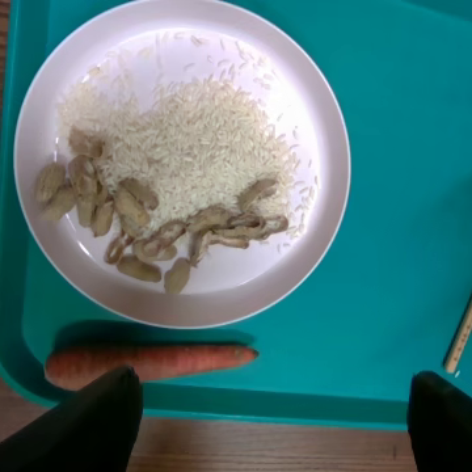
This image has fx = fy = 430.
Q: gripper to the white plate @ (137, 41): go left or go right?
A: left
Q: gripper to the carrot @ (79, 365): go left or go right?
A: left
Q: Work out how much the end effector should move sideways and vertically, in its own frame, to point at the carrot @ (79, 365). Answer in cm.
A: 12 left and 11 down
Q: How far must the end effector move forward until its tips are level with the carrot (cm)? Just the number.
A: 12
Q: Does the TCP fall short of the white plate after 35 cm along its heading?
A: No
